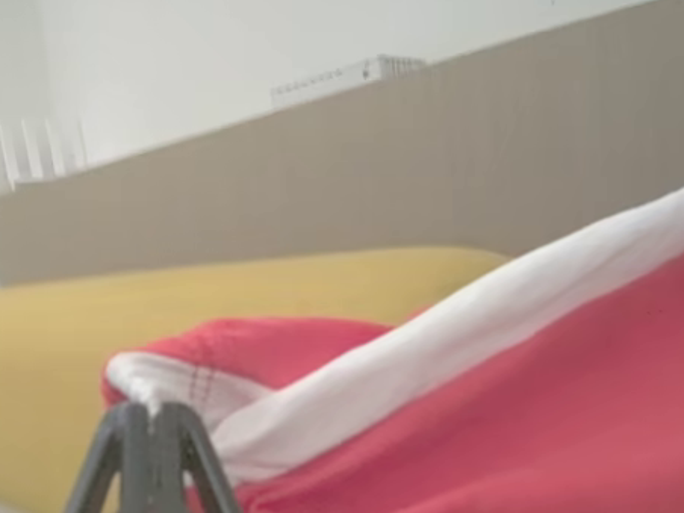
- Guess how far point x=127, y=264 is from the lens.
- I'd say 54.3 inches.
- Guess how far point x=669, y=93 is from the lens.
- I'd say 33.3 inches.
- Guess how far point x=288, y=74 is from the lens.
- I'd say 57.9 inches.
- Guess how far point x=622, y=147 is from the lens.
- I'd say 34.5 inches.
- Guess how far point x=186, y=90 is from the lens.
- I'd say 63.8 inches.
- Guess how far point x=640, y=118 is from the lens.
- I'd say 33.9 inches.
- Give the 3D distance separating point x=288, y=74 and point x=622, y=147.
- It's about 29.3 inches.
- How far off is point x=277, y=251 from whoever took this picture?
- I'd estimate 45.5 inches.
